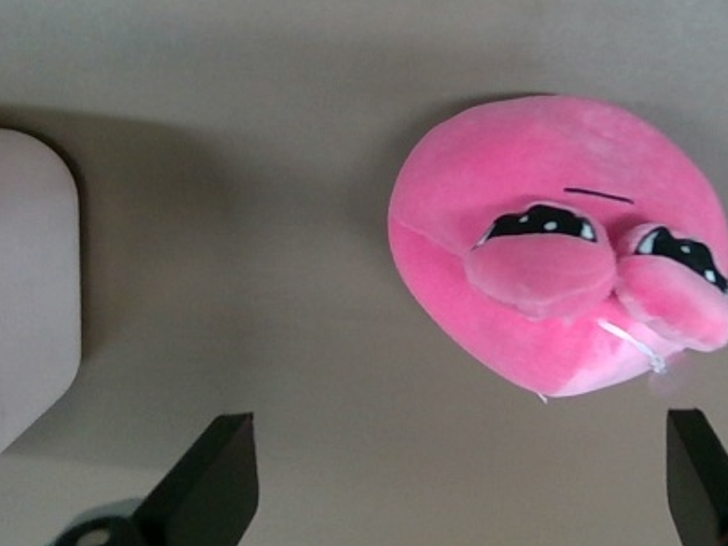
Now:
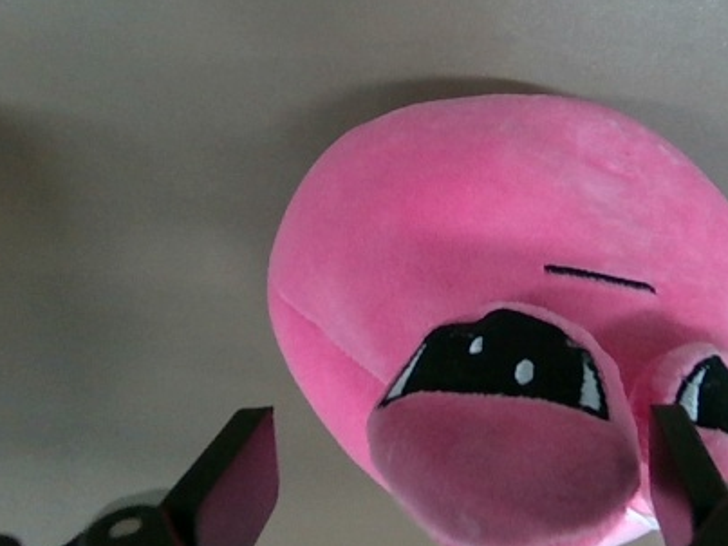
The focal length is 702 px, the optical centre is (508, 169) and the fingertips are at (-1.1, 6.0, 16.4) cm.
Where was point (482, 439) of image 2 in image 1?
[528, 251]
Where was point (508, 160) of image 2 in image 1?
[539, 130]
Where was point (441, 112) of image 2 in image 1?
[496, 108]
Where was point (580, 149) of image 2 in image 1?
[585, 124]
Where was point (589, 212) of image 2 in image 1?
[591, 159]
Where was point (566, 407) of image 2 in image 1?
[573, 237]
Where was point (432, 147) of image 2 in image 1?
[491, 126]
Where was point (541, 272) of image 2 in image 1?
[561, 191]
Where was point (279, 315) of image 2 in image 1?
[397, 238]
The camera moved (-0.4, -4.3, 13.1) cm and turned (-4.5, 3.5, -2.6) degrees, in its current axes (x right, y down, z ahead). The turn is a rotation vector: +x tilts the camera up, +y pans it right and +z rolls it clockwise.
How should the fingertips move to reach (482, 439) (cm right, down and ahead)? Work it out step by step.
Match in image 1: (528, 251)
Lens distortion: small
With the camera's turn undone = (528, 251) rotated by (4.5, -3.5, 2.6) degrees = (483, 195)
Disparity in y = 195 - 439 = -244 px
Pixels from centre = 195 - 169 = 26 px
Depth = (focal length * move down - pixels from centre * move ahead) / disparity = (702 * (-4.3) - 26 * 13.1) / (-244) = (-3018.6 - 340.6) / (-244) = -3359.2 / (-244) = 13.8 cm
Right of the camera = (x - centre x) * depth / focal length = (482 - 508) * 13.8 / 702 = -0.5 cm
Down from the camera = (y - centre y) * depth / focal length = (439 - 169) * 13.8 / 702 = 5.3 cm
From the fingertips = (right, down, depth) - fingertips = (-0.5, 5.3, 13.8) - (-1.1, 6.0, 16.4) = (0.6, -0.7, -2.6) cm
Between the fingers? yes
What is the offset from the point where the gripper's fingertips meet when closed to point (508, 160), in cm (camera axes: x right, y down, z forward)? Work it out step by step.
Match in image 1: (539, 130)
Lens distortion: small
With the camera's turn undone = (539, 130) rotated by (4.5, -3.5, 2.6) degrees = (499, 75)
Disparity in y = 75 - 160 = -85 px
Pixels from centre = 75 - 169 = -94 px
Depth = (focal length * move down - pixels from centre * move ahead) / disparity = (702 * (-4.3) - (-94) * 13.1) / (-85) = (-3018.6 - (-1231.4)) / (-85) = -1787.2 / (-85) = 21.0 cm
Right of the camera = (x - centre x) * depth / focal length = (508 - 508) * 21.0 / 702 = 0.0 cm
Down from the camera = (y - centre y) * depth / focal length = (160 - 169) * 21.0 / 702 = -0.3 cm
From the fingertips = (right, down, depth) - fingertips = (0.0, -0.3, 21.0) - (-1.1, 6.0, 16.4) = (1.1, -6.3, 4.6) cm
Between the fingers? no
